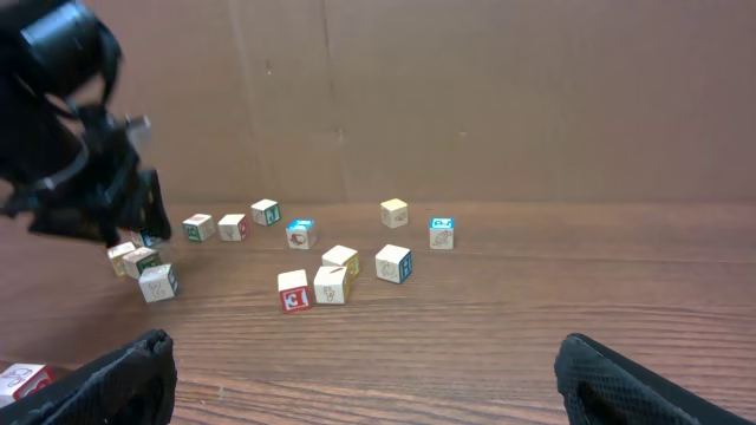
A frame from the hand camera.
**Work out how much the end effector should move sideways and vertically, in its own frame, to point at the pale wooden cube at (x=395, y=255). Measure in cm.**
Move 2.1 cm to the right and 15.4 cm down.

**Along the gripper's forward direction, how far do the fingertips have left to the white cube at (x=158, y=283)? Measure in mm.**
Close to 285 mm.

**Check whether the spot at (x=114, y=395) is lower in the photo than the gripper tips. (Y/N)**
Y.

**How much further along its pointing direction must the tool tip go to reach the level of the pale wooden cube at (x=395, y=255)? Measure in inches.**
About 11.9 in.

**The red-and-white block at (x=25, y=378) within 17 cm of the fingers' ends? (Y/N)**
N

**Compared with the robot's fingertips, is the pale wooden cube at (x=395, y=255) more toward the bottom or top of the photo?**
The pale wooden cube at (x=395, y=255) is nearer the top of the photo than the robot's fingertips.

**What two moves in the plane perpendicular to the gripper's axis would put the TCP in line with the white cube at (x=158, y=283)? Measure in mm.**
To line the gripper up with the white cube at (x=158, y=283) in its own frame, it should move 247 mm to the left and 183 mm down.

